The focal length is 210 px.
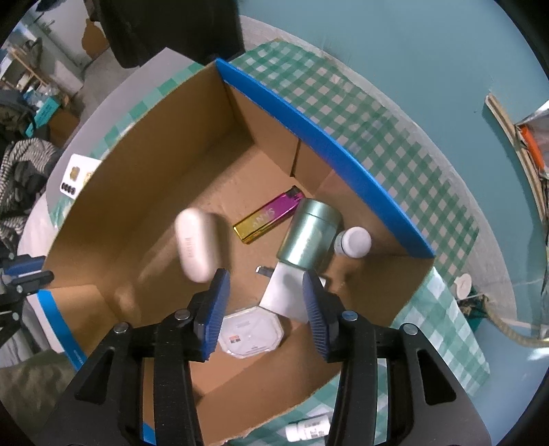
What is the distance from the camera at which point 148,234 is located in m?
0.228

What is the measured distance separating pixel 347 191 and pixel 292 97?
62.4 cm

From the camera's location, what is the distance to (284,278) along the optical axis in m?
0.189

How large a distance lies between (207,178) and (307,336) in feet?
0.647

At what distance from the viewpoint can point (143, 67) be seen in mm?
271

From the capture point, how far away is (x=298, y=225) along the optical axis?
18.8 cm

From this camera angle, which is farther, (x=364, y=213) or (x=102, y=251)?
(x=102, y=251)

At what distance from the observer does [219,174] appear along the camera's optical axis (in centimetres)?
23.4

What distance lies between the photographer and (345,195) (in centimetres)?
15.7

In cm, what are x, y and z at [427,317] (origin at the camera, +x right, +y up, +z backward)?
(21.5, -12.8, -20.0)

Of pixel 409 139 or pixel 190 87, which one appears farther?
pixel 409 139

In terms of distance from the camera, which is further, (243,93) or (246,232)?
(246,232)

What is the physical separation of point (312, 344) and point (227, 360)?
0.375 ft

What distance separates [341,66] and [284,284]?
788mm

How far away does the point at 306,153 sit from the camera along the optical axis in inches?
6.26

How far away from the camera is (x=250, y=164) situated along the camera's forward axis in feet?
0.768

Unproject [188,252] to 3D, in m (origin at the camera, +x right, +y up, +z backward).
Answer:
(-0.076, -0.030, -0.197)

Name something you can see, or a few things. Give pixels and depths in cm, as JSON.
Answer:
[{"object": "lighter", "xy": [269, 214], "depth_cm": 21.4}, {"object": "green tin", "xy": [308, 233], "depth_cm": 18.4}, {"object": "white charger", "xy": [287, 295], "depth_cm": 18.6}, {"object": "octagonal white case", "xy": [250, 333], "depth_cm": 18.9}, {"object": "small white bottle", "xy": [353, 241], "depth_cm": 16.9}]
